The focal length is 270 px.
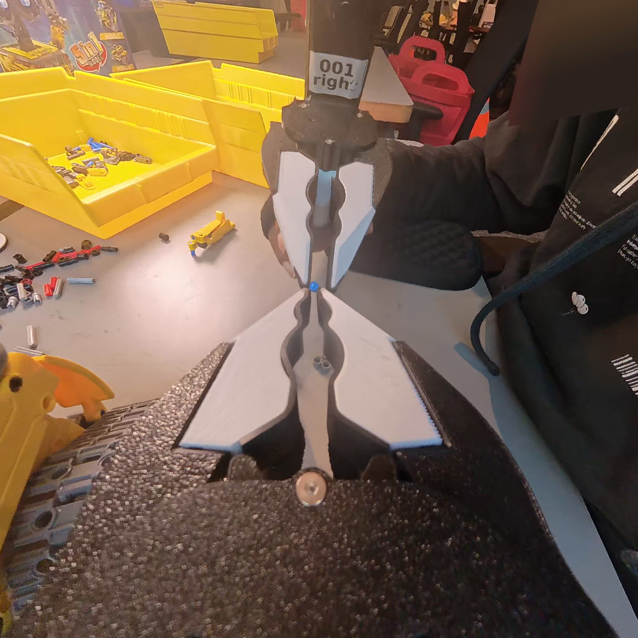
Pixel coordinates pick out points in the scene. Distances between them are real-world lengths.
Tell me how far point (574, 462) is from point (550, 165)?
26.0 centimetres

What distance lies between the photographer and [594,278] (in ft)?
0.61

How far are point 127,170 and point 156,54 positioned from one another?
681mm

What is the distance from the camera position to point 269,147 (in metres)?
0.18

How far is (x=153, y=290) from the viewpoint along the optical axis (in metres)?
0.27

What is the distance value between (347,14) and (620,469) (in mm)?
304

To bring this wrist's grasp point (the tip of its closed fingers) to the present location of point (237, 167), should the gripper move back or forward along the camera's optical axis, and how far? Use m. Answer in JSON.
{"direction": "forward", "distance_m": 0.263}

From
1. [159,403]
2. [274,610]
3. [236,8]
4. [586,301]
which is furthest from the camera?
[236,8]

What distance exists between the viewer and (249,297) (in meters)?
0.27

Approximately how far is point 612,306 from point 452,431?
19.4 cm

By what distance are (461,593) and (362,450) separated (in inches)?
1.27

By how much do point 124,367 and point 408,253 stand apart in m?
0.29

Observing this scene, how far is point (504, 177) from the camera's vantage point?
29.6 cm

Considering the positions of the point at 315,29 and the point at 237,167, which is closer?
the point at 315,29

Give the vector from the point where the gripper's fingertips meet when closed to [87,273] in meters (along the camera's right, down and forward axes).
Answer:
(-0.240, -0.033, 0.125)

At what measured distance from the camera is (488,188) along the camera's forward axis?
320 millimetres

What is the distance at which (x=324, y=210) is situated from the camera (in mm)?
220

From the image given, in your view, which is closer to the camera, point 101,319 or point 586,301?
point 586,301

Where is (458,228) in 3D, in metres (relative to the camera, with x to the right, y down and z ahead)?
(0.177, -0.115, 0.339)

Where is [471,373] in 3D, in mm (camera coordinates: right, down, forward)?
(130, 46, 228)

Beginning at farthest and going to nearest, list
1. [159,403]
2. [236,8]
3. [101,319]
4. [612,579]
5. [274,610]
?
[236,8] > [101,319] > [612,579] > [159,403] > [274,610]

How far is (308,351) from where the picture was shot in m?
0.23

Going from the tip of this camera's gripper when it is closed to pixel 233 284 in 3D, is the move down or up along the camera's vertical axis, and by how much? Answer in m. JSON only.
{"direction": "up", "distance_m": 0.022}

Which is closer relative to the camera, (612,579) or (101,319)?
(612,579)

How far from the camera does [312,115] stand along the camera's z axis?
198 mm

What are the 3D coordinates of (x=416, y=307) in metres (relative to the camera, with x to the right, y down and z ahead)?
(0.100, -0.012, 0.274)

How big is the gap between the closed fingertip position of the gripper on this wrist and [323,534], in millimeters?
118
